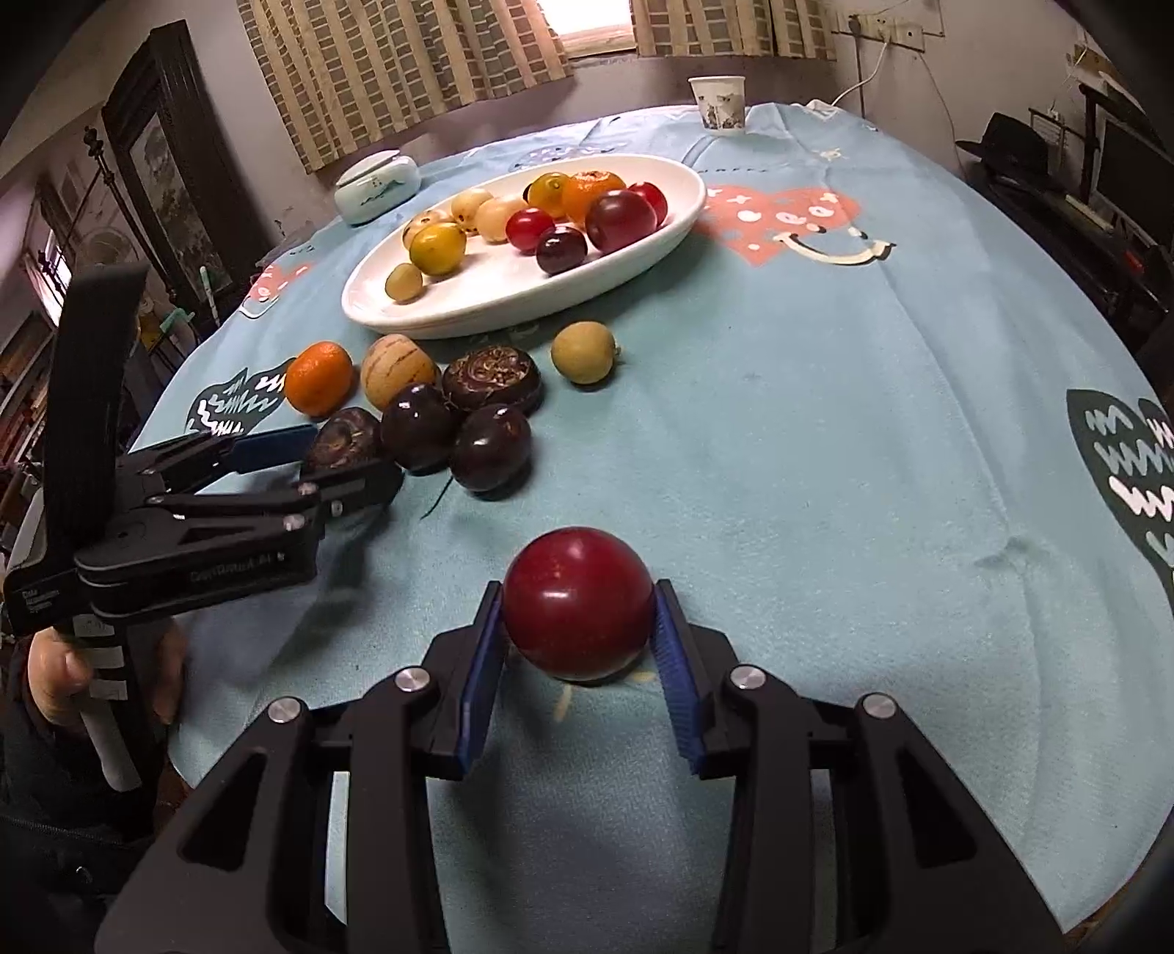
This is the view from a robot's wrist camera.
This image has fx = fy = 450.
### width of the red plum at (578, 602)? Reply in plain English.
Width-wise, the red plum at (578, 602) comes in at 3.7 cm.

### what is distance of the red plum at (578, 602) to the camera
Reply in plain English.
Relative to the camera, the red plum at (578, 602) sits at a depth of 9.8 cm.

